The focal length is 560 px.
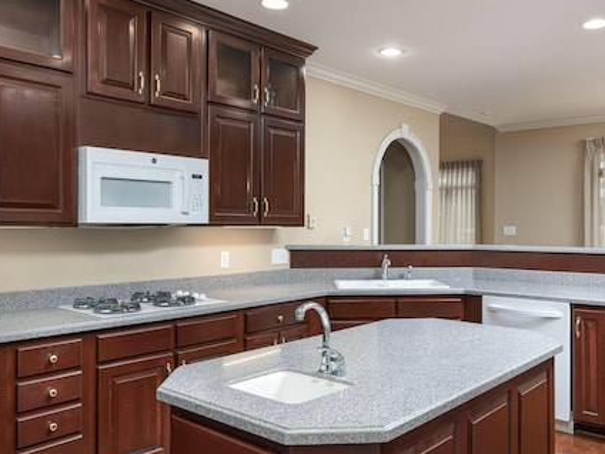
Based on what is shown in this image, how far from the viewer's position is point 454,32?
12.3 feet

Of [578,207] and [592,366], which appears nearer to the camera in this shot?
[592,366]

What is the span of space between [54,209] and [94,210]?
0.18 metres

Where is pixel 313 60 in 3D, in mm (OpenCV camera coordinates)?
(93, -1307, 4498)

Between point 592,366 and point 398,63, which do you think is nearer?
point 592,366

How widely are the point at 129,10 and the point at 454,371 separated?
2586mm

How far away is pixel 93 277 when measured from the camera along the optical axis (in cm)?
339

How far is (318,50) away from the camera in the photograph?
14.0 feet

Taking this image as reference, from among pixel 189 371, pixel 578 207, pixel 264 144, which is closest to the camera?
pixel 189 371

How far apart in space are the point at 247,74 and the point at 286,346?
2215 mm

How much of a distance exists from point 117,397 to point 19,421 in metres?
0.43

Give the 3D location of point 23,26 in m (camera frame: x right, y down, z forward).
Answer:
(-1.30, -0.94, 2.83)

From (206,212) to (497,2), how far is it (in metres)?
2.11

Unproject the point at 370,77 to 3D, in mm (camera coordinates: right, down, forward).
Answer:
(604, -1310, 4969)

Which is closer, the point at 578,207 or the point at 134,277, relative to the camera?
the point at 134,277

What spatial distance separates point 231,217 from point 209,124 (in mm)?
592

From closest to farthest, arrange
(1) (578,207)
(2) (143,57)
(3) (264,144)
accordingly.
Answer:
1. (2) (143,57)
2. (3) (264,144)
3. (1) (578,207)

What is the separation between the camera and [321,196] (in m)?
4.83

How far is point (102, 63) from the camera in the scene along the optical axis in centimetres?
304

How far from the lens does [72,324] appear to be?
2.63 m

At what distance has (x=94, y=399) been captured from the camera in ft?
8.94

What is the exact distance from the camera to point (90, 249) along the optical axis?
338 cm

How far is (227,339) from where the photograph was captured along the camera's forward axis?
327cm
